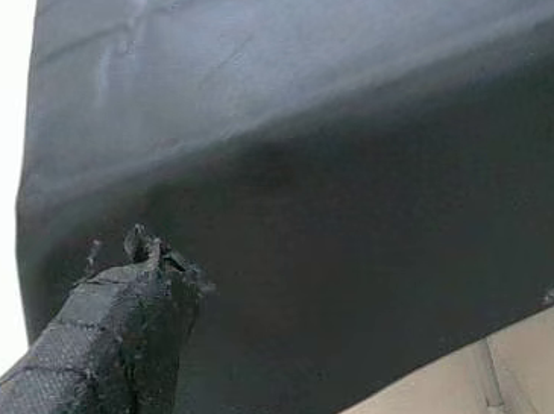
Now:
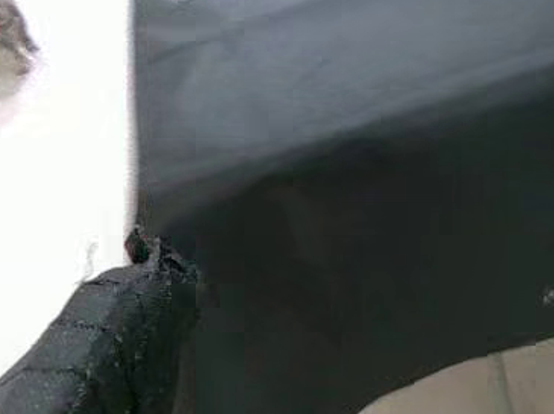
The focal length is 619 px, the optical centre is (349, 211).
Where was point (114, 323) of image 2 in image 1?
on the gripper
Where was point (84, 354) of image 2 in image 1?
on the gripper
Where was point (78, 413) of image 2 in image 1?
on the gripper
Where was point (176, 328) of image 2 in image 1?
on the gripper
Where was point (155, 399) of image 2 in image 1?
on the gripper
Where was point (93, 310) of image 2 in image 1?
on the gripper
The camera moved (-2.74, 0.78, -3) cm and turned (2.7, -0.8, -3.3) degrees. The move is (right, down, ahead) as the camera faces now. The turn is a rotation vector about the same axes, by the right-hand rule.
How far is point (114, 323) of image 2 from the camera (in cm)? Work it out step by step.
In image 1: it moves with the camera, so can't triangulate
Depth by eye ≈ 7.5 cm
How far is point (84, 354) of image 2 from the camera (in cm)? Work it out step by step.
In image 1: it moves with the camera, so can't triangulate
Depth by eye ≈ 6.9 cm
